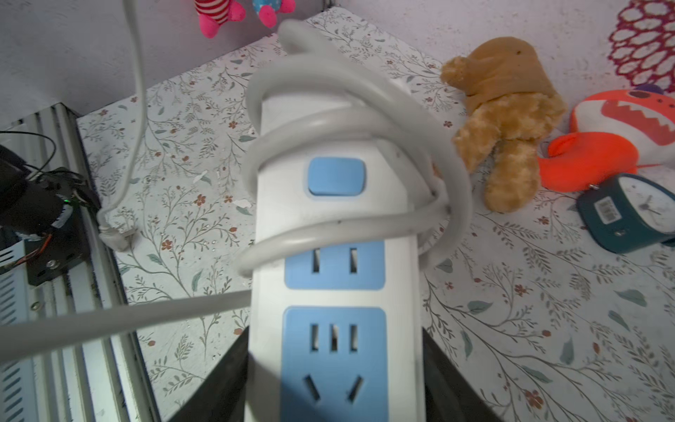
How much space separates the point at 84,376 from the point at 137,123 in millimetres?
412

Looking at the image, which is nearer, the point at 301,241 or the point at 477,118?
the point at 301,241

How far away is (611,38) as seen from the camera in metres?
0.36

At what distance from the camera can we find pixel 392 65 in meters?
0.55

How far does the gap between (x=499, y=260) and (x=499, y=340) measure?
95mm

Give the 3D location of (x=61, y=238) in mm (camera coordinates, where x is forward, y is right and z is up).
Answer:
(345, -401, -44)

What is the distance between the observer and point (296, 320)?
72mm

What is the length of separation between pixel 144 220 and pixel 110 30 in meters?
0.43

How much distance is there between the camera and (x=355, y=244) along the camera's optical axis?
0.08 metres

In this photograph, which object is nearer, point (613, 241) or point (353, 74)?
point (353, 74)

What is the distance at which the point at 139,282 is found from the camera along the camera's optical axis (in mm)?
325

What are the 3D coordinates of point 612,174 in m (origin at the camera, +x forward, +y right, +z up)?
(0.327, 0.385, 0.041)

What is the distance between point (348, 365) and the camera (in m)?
0.07

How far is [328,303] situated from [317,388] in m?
0.02

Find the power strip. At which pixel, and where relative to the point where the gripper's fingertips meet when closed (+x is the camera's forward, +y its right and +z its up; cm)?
[285,197], offset (-1.6, -1.7, 5.4)

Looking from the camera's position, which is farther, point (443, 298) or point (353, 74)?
point (443, 298)

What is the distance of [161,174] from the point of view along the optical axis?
1.359 feet

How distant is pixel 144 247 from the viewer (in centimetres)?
34.9
